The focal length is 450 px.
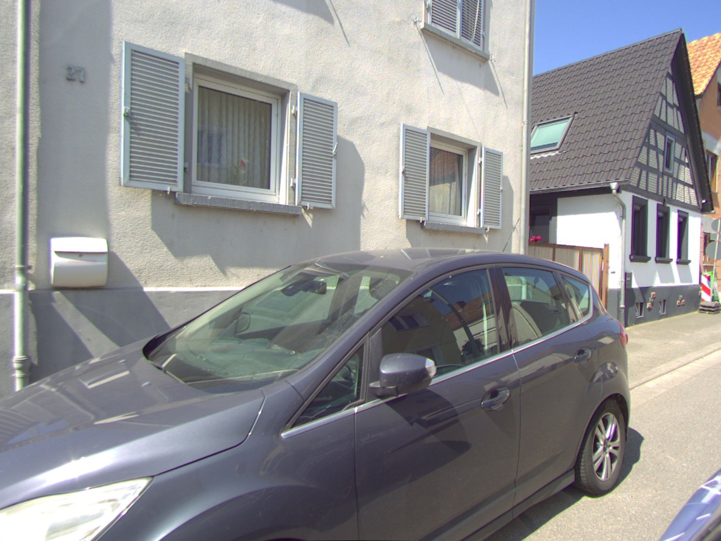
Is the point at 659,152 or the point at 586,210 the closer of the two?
the point at 586,210

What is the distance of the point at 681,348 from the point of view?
27.5 ft

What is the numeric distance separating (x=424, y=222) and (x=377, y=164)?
104 centimetres

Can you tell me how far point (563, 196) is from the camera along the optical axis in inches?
455

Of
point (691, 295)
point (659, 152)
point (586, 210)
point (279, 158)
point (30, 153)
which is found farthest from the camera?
point (691, 295)

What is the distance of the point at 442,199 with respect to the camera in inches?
275

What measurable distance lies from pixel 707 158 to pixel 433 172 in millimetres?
15139

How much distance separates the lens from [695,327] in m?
11.1

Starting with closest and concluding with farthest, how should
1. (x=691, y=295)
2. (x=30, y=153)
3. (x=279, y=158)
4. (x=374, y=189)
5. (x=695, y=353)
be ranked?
(x=30, y=153)
(x=279, y=158)
(x=374, y=189)
(x=695, y=353)
(x=691, y=295)

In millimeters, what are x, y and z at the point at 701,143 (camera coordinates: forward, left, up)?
(13899, -10536, 3782)

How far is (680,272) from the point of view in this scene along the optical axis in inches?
528

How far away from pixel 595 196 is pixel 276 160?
8.98m

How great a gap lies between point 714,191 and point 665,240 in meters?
6.39

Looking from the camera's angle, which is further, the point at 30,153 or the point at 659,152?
the point at 659,152

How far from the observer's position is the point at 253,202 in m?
4.53

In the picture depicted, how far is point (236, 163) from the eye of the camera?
4.89 m

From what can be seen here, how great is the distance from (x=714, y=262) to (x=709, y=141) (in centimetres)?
435

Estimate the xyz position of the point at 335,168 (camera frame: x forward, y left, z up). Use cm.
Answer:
(514, 30, 113)

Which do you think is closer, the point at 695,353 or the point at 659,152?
the point at 695,353

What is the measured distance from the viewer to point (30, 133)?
3422 mm

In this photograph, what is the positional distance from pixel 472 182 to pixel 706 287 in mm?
12844

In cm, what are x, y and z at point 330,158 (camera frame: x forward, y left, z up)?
(510, 34, 123)

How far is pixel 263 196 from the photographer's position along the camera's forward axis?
16.0ft
